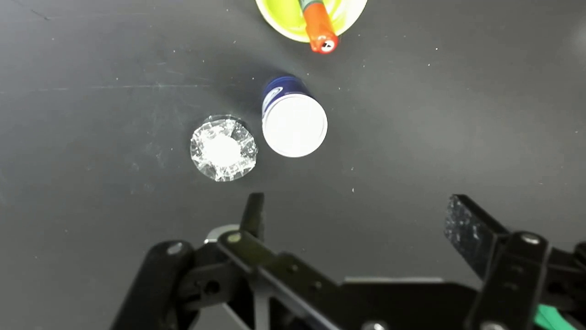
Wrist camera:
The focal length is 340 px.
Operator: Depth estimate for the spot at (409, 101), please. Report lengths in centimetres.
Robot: approx. 38.5 cm
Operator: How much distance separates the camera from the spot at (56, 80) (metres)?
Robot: approx. 0.339 m
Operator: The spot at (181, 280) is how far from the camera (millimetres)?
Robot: approx. 98 mm
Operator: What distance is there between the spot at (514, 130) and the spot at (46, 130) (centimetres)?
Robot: approx. 53.7 cm
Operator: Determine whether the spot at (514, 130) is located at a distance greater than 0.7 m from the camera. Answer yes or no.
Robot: no
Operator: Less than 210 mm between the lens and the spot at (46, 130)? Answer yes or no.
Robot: no
